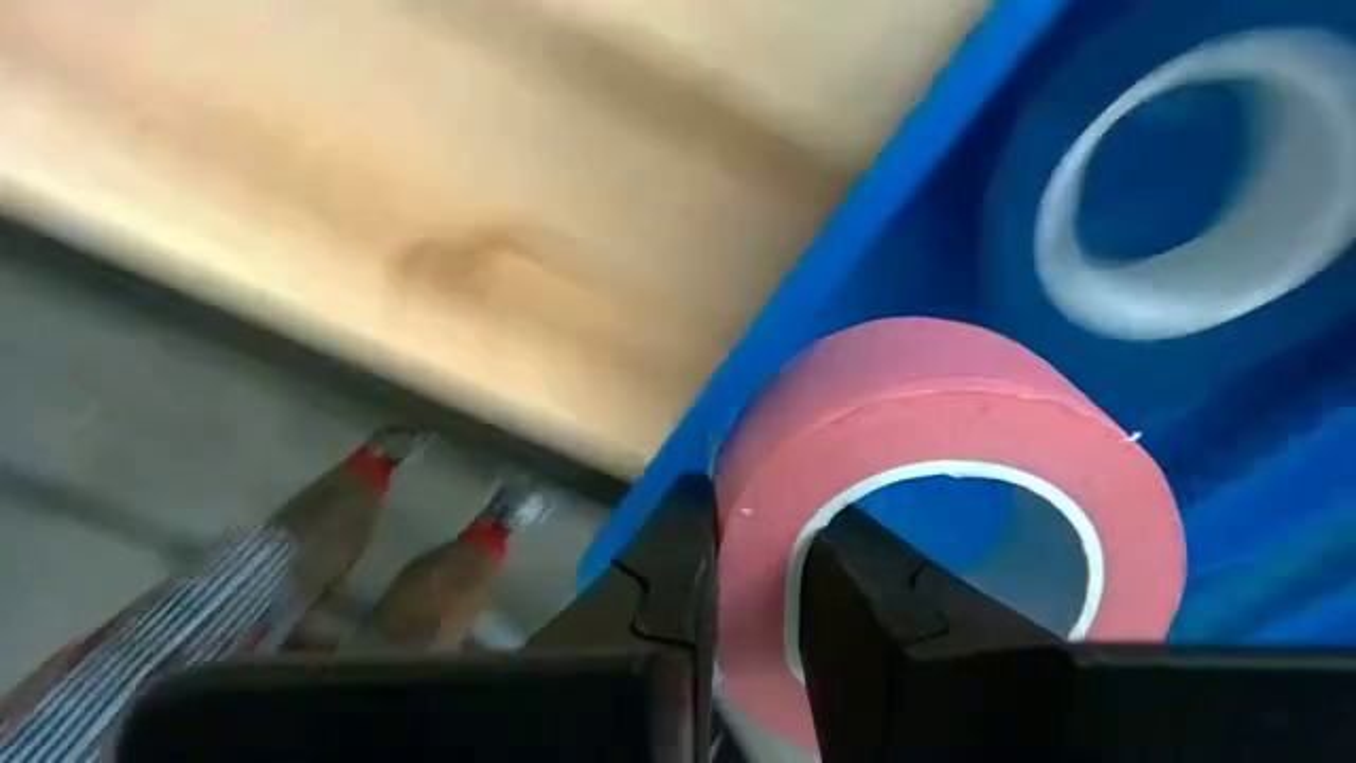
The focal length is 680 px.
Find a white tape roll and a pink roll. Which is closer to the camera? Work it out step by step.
White tape roll: at (1160, 297), depth ≈ 13.6 cm
Pink roll: at (916, 399), depth ≈ 8.1 cm
Comparison: 8.1 < 13.6
Answer: pink roll
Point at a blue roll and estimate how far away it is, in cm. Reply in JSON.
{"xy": [1174, 170], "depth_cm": 12.7}
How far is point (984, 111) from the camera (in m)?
0.125
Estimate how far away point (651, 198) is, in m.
0.151
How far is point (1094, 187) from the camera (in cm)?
13.1
